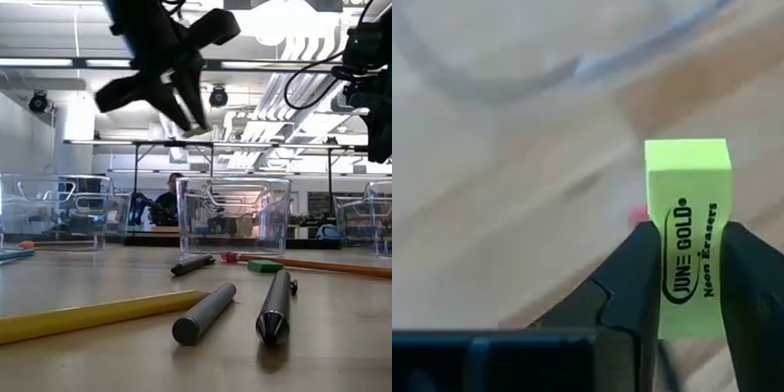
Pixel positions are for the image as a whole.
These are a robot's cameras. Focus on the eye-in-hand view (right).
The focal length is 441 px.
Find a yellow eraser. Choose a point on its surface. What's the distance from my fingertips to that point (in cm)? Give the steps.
Where the fingertips would meet: pixel (693, 246), depth ≈ 11.0 cm
Yellow eraser: pixel (689, 212), depth ≈ 9.8 cm
Ahead = object depth − fingertip depth = 9.8 − 11.0 = -1.2 cm
Right of the fingertips ≈ -0.2 cm
Down from the fingertips ≈ -1.0 cm
Straight-line distance = √(ahead² + right² + down²) = √((-1.2)² + (-0.2)² + (-1.0)²) = 1.6 cm
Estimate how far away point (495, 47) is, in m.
0.26
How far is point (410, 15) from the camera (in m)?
0.25
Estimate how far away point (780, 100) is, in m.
0.31
